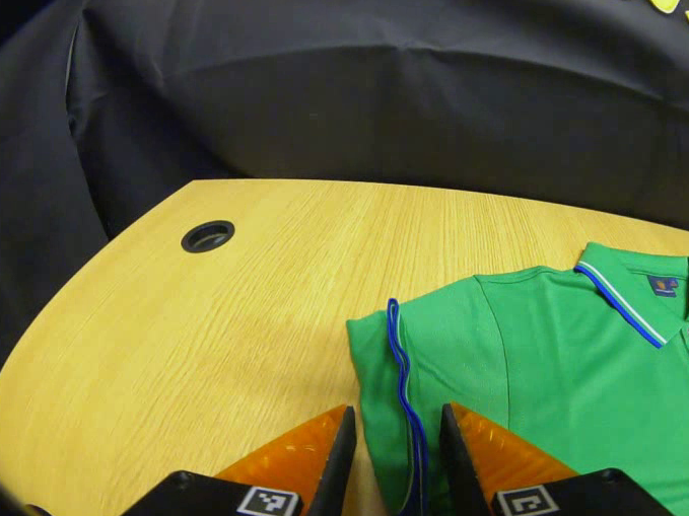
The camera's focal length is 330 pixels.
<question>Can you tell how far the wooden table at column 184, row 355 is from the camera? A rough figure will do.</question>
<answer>Somewhere near 7 inches.</answer>
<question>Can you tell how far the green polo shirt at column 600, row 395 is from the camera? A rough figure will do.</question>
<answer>Somewhere near 5 inches.</answer>
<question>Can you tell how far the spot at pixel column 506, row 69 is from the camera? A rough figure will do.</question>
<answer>Somewhere near 10 inches.</answer>
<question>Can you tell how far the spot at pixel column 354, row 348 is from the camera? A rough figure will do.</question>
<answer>Somewhere near 7 inches.</answer>
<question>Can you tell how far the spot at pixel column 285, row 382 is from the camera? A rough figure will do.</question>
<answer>Somewhere near 6 inches.</answer>
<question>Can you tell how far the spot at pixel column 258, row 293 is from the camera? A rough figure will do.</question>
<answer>Somewhere near 9 inches.</answer>
